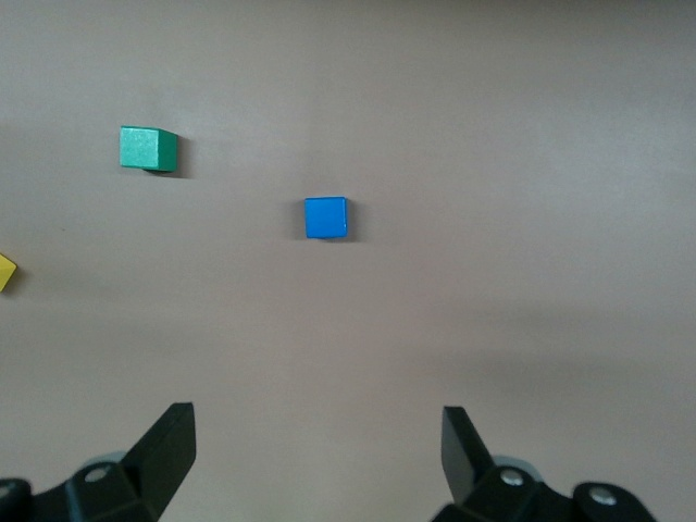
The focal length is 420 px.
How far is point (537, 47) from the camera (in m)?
0.53
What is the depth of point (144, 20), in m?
0.54
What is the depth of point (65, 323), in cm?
60.0
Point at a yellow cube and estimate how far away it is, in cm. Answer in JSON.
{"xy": [8, 266], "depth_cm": 57.6}
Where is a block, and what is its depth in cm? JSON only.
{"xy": [148, 149], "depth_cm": 51.6}
